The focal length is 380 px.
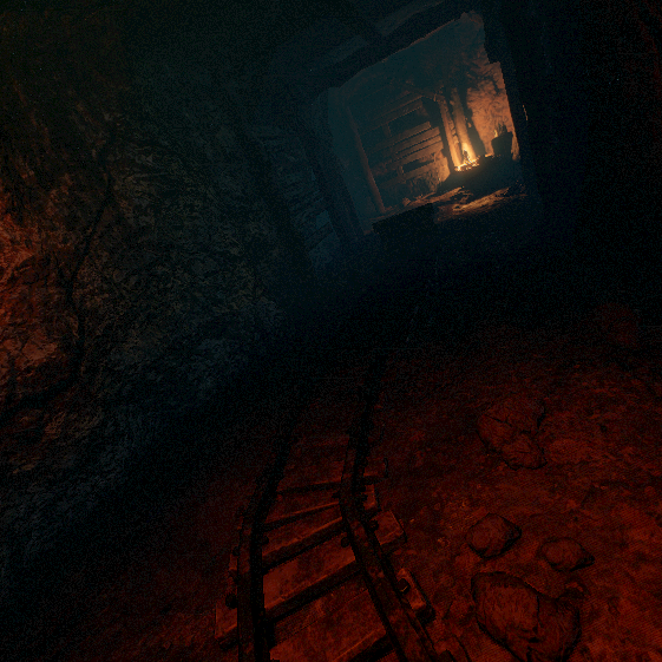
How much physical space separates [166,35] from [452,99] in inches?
392

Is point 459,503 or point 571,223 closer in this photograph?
point 459,503

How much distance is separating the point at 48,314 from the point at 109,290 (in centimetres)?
85

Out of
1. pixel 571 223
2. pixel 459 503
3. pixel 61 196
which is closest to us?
pixel 459 503

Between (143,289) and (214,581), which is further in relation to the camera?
(143,289)

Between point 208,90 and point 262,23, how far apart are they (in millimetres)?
1344

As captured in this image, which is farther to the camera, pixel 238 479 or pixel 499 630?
pixel 238 479

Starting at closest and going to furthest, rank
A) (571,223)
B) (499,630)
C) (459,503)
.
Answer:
(499,630) → (459,503) → (571,223)

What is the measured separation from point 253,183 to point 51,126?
3607mm

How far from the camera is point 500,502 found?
223cm

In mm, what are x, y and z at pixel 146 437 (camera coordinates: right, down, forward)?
(-2234, 1280, 4586)

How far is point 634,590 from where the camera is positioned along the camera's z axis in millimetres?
1718

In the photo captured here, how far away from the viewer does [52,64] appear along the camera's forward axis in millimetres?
3781

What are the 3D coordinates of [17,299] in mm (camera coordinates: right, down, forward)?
(-2683, -276, 3169)

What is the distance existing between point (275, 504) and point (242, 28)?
6.67m

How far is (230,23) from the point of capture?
17.4ft

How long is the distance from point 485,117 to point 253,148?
9788 mm

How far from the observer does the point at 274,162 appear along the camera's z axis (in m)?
8.17

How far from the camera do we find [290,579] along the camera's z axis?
2.23 meters

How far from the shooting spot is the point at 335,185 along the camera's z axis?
1024 centimetres

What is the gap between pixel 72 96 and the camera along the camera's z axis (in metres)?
4.04

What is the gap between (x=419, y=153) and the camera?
13154 millimetres

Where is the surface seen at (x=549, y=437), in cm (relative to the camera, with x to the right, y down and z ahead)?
(135, 66, 240)
